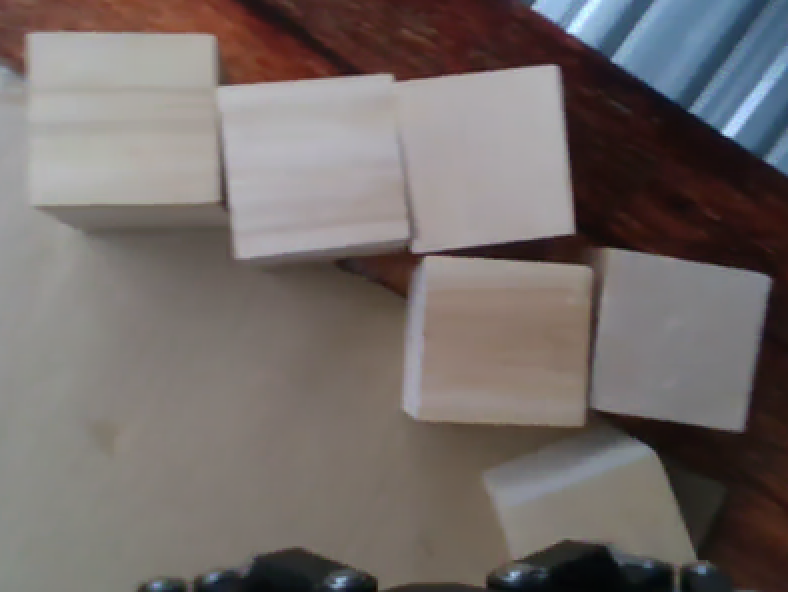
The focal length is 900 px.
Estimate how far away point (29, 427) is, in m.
0.359
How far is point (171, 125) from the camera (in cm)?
30.3
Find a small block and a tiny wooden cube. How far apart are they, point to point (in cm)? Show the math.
Small block: at (497, 311), depth ≈ 32.0 cm
Tiny wooden cube: at (679, 309), depth ≈ 32.9 cm
Difference in the image plane ≈ 6.7 cm
Depth difference = 32.9 - 32.0 = 0.9 cm
Total distance = sqrt(difference in the image plane^2 + depth difference^2) = sqrt(6.7^2 + 0.9^2) = 6.8 cm
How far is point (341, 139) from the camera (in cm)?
31.1
